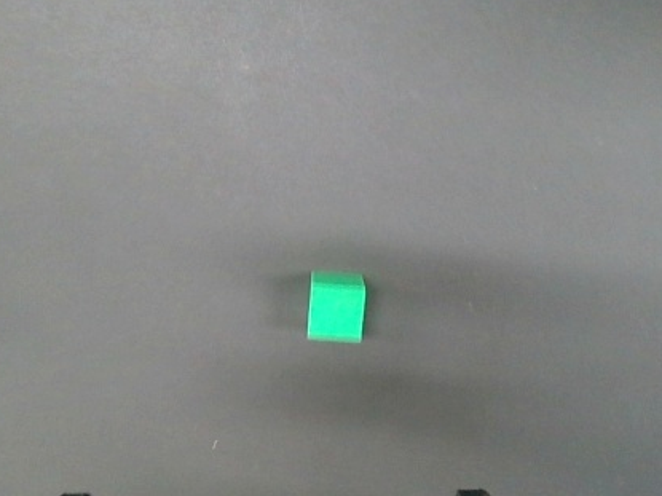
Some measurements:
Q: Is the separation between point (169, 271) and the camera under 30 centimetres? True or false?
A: false
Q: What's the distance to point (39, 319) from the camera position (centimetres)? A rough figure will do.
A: 42 centimetres or so.
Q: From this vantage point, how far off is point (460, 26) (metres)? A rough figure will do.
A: Maybe 0.39 metres.
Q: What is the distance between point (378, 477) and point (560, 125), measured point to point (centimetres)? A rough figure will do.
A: It's about 28 centimetres.
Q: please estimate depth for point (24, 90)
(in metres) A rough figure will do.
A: Depth: 0.39 metres.
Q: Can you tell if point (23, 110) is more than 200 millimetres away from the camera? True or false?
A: true
